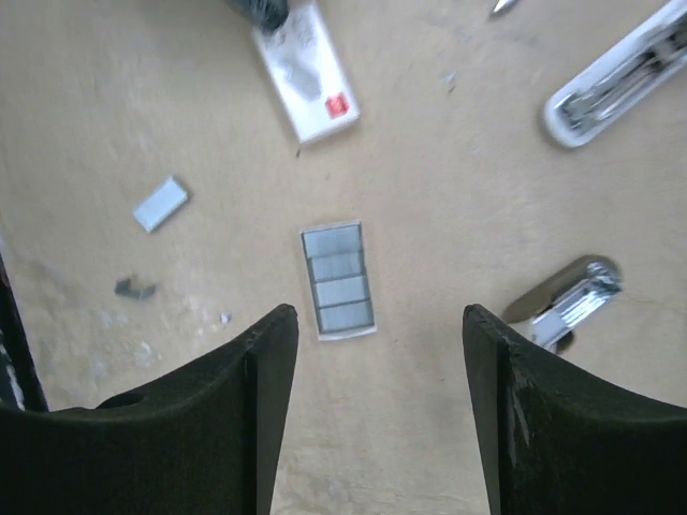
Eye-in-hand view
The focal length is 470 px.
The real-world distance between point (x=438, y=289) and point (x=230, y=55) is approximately 0.154 meters.
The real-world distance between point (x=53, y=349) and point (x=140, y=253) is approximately 0.066 meters.
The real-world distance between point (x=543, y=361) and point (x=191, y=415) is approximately 0.067 meters.
